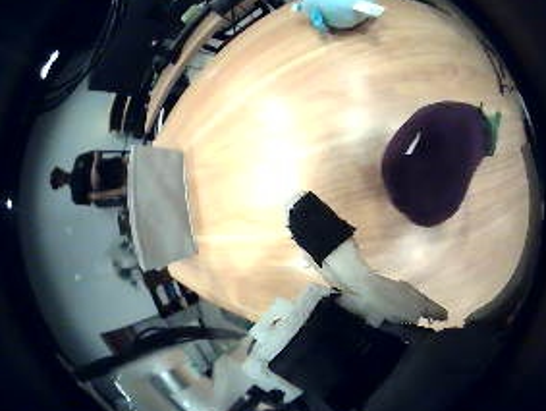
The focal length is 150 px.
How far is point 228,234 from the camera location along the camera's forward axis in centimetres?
29.8

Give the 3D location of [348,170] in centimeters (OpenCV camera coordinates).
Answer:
(9.0, -4.1, 15.9)

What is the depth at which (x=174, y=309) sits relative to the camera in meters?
1.875

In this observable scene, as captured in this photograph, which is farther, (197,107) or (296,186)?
(197,107)

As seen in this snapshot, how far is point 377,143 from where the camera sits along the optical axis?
0.443 ft

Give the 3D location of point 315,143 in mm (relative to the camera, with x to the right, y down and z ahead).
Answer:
(56, -81, 177)

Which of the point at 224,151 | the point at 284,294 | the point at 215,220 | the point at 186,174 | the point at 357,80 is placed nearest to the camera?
the point at 357,80

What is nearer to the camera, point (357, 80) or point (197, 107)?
point (357, 80)

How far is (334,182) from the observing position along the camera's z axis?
0.557ft

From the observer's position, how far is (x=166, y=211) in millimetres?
334

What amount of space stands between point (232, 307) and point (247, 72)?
22.34 inches

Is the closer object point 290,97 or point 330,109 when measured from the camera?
point 330,109

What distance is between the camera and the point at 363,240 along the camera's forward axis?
0.512ft

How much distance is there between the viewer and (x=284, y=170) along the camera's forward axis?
0.208 metres

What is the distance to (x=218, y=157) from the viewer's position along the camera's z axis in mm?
293

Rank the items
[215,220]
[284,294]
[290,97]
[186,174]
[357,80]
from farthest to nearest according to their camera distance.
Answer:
1. [186,174]
2. [215,220]
3. [284,294]
4. [290,97]
5. [357,80]

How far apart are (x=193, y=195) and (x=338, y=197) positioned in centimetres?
36.1

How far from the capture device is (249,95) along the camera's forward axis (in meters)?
0.231

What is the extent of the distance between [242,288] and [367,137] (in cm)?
35.7

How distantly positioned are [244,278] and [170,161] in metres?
0.374

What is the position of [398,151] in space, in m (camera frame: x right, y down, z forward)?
(0.093, -0.039, 0.081)

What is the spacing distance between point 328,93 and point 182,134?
464mm

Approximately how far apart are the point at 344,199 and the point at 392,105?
134mm
